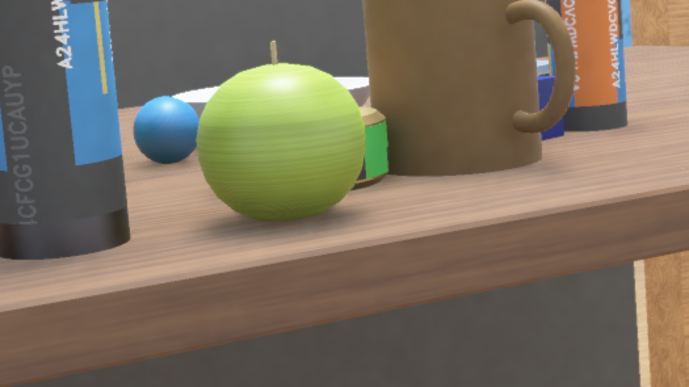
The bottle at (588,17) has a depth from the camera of 84.4 cm.
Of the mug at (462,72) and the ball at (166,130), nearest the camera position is the mug.
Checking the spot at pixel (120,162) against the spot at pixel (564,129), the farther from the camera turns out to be the spot at pixel (564,129).
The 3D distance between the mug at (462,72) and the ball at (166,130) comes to 20.2 cm.
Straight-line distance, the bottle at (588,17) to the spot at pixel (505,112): 14.2 cm.
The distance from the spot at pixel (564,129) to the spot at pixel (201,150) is 30.5 cm.
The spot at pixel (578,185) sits 67.1 cm from the camera.
